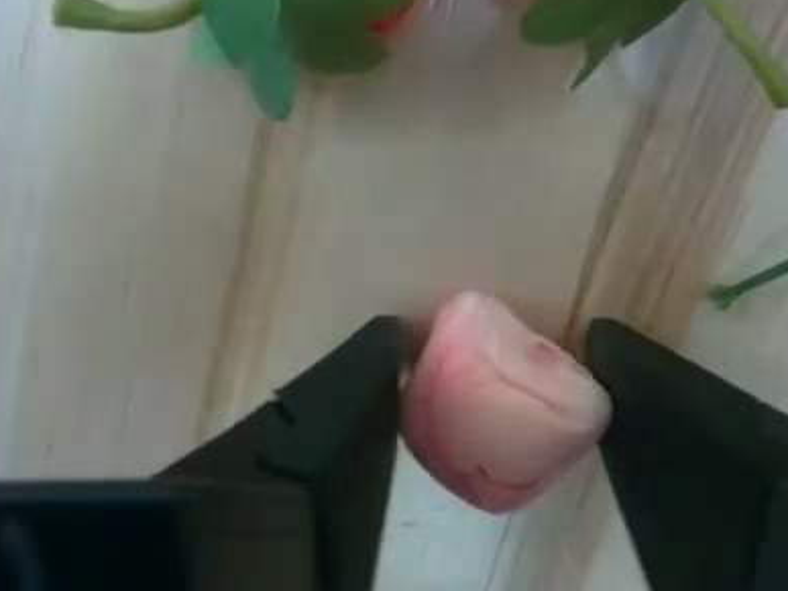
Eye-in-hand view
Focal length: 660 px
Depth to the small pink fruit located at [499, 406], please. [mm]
The small pink fruit located at [499, 406] sits about 86 millimeters away.
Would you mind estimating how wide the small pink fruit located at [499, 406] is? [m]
Something like 0.026 meters.
